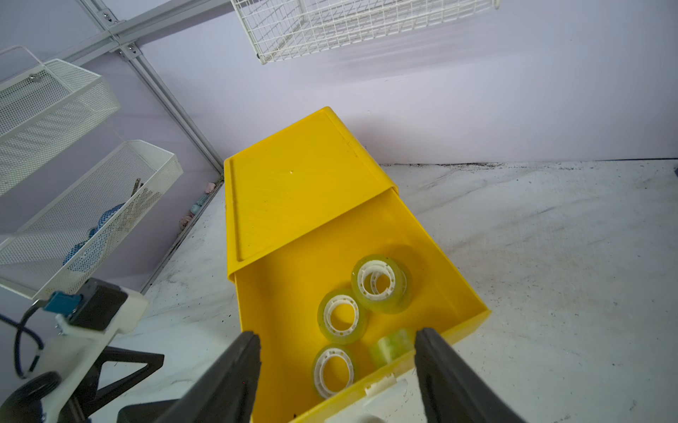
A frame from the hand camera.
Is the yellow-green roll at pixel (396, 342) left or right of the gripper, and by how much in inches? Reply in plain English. Roughly 1.9 inches to the right for the yellow-green roll at pixel (396, 342).
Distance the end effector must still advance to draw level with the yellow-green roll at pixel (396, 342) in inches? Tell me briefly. Approx. 2.3 inches.
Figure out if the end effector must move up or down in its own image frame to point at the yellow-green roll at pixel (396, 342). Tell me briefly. That's a move down.
